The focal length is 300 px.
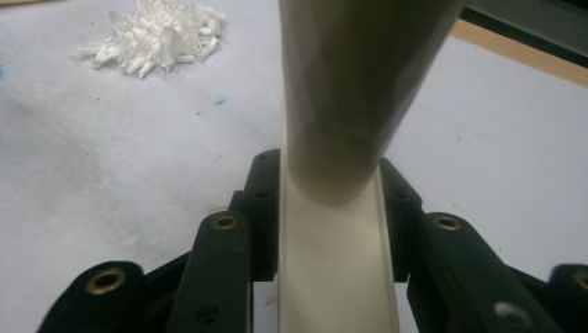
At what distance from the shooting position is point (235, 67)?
28.9 cm

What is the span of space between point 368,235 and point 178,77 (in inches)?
9.91

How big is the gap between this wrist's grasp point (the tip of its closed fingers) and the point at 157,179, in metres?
0.141

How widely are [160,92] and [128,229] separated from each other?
5.03 inches

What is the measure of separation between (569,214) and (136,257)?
0.999 feet

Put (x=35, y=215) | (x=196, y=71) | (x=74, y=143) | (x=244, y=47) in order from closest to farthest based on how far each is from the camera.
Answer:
(x=35, y=215) → (x=74, y=143) → (x=196, y=71) → (x=244, y=47)

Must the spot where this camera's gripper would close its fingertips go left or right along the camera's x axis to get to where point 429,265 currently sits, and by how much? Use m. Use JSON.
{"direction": "right", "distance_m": 0.021}

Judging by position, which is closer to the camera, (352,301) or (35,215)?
(352,301)

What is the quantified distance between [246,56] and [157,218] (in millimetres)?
185

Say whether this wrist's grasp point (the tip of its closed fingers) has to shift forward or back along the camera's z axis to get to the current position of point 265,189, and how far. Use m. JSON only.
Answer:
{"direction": "back", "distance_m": 0.026}

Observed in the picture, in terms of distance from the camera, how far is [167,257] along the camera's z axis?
0.585 ft

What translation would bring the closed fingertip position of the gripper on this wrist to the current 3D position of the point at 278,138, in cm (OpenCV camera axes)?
(-2.1, -3.2, 12.9)

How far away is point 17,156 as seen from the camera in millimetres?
209

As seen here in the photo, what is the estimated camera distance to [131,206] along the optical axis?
19.6 cm

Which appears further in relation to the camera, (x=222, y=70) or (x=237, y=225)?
(x=222, y=70)

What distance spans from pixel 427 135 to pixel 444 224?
0.676 ft

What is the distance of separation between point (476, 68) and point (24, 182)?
416 mm

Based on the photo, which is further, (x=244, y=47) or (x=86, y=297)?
(x=244, y=47)

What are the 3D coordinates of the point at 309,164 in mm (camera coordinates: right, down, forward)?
(4, -1, 79)

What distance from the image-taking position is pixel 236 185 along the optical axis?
0.212 metres

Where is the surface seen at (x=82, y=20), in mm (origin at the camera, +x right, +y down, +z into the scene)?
(-220, -154, 312)

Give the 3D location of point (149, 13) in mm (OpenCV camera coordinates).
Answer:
(-140, -151, 292)

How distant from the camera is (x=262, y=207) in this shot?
0.081 metres

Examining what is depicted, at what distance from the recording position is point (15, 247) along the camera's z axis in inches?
6.83

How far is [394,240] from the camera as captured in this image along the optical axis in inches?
3.18

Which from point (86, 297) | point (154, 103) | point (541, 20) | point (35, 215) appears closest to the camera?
point (86, 297)

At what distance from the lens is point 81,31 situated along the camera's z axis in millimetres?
300
